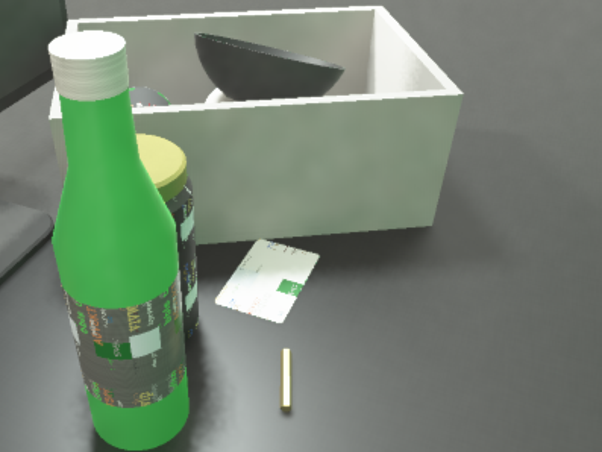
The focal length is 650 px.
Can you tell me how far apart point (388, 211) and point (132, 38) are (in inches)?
11.42

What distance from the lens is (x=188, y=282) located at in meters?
0.411

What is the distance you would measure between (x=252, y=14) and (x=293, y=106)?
19.2 cm

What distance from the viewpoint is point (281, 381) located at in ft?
1.354

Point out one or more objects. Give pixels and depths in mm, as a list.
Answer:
- bottle [117, 252]: 285 mm
- card [267, 281]: 497 mm
- bowl [263, 70]: 509 mm

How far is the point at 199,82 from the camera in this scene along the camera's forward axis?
650mm

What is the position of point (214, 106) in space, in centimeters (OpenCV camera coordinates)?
(-6.2, -8.5, 46.5)

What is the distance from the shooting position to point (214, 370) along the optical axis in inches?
16.59

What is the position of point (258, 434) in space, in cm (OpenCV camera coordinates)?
(-2.5, 12.6, 38.4)

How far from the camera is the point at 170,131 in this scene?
0.465 m

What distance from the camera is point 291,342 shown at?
1.469 ft

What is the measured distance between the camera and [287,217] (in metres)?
0.533

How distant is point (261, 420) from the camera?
39.2 centimetres
